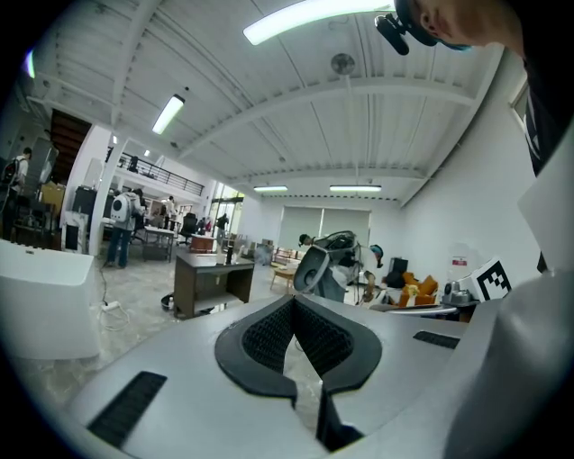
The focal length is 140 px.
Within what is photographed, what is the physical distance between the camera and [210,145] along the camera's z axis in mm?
2513

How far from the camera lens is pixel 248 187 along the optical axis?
4790 millimetres

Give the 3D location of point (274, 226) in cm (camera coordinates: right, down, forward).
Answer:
(-49.5, -12.4, 532.6)

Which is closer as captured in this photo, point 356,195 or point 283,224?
point 356,195

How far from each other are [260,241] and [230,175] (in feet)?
9.05

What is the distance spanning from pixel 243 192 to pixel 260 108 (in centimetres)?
347.4

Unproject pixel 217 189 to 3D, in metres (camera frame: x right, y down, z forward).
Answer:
(-2.904, -1.679, 5.248)

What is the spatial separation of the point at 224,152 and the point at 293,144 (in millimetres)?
1655

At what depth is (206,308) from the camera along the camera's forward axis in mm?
1204

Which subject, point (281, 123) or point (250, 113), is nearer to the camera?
point (250, 113)

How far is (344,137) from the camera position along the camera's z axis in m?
1.87

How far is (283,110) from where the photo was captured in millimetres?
1570

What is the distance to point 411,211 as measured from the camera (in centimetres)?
297.9

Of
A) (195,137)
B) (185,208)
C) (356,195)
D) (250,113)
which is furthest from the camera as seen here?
(185,208)

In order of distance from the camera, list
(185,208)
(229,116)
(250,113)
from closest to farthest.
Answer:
(250,113)
(229,116)
(185,208)

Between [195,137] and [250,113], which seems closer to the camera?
[250,113]

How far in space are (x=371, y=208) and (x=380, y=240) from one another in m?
1.09

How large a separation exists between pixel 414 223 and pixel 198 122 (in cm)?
525.8

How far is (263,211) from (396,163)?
4676 millimetres

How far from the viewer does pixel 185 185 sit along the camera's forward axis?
464.3 cm

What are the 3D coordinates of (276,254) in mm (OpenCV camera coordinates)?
(-425, 975, 5284)

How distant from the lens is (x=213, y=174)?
370.0 cm

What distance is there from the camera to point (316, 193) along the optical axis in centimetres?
448.0
